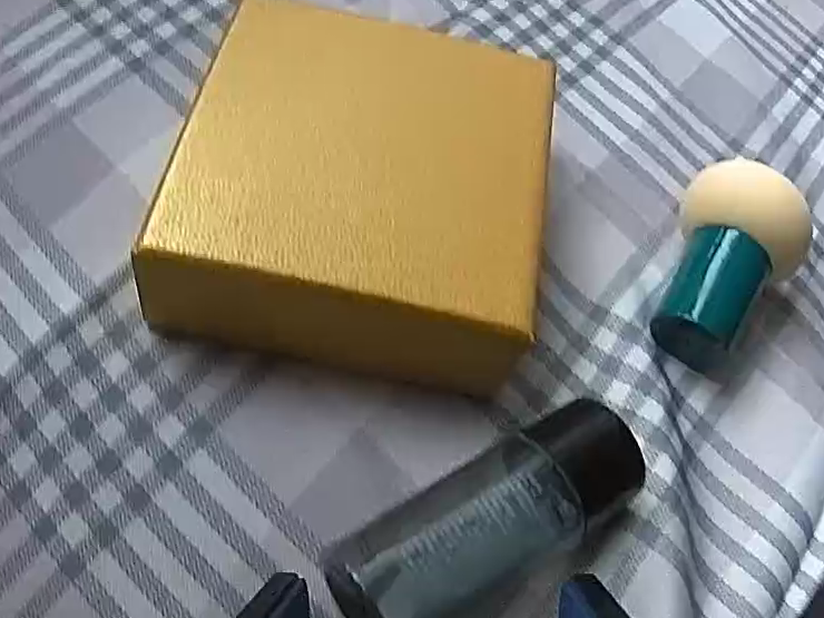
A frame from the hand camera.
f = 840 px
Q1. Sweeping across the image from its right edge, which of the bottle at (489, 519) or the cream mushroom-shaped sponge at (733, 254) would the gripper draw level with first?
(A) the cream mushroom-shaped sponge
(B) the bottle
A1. (A)

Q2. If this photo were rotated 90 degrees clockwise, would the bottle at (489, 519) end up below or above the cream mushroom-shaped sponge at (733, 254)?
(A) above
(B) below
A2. (A)

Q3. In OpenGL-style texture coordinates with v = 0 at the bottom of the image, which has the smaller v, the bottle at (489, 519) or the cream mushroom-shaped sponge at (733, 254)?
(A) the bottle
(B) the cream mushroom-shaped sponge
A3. (A)

